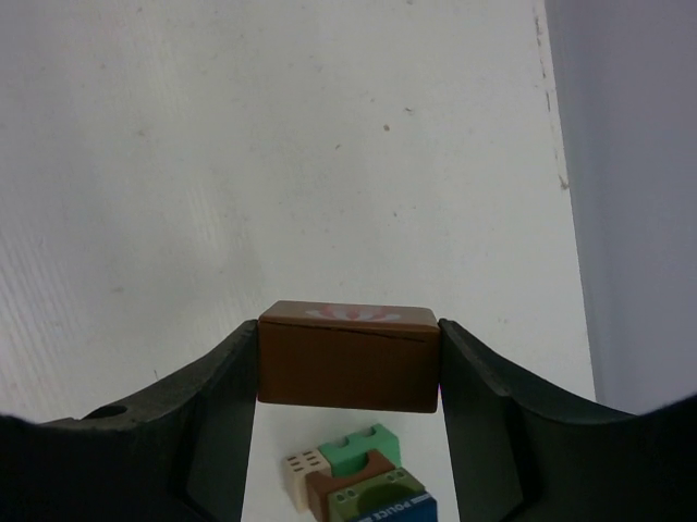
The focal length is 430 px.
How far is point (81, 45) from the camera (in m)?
0.254
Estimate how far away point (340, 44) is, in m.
0.326
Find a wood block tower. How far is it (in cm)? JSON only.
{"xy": [365, 484], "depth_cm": 28.5}
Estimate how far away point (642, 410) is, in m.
0.531
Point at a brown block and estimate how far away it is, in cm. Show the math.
Location: (349, 357)
Endpoints: (345, 408), (350, 304)
Size in pixels = √((350 - 345)² + (408 - 304)²) = 104 px
Real size ≈ 3.4 cm
Depth = focal length · real size / size in pixels = 430 · 3.4 / 104 = 14.1 cm
